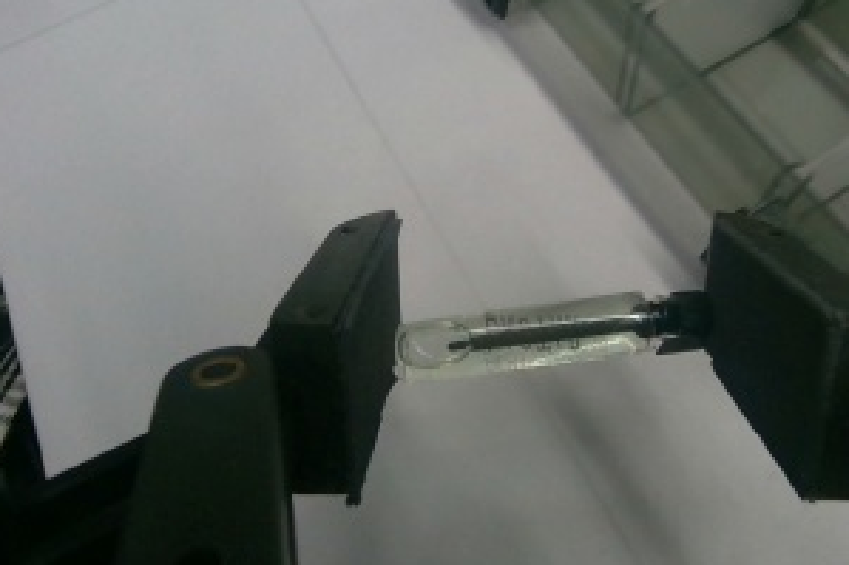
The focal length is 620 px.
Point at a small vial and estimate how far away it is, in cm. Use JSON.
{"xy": [600, 327], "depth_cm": 8.8}
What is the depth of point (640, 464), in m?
0.137
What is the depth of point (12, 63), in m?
0.195
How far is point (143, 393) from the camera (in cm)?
15.0
